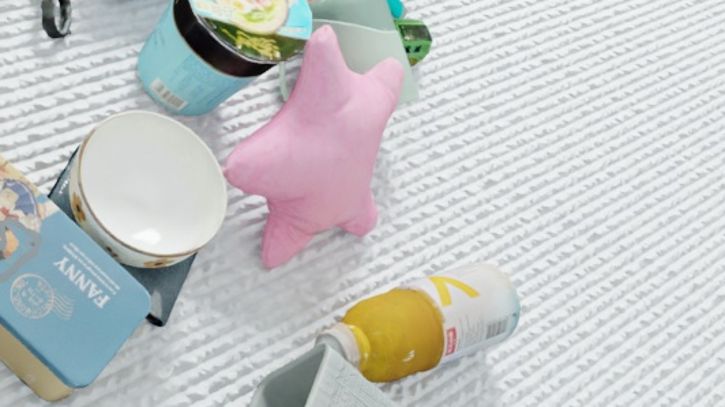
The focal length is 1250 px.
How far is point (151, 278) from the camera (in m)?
0.905
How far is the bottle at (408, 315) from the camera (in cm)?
97.1
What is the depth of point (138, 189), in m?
0.856
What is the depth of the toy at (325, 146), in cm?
96.6
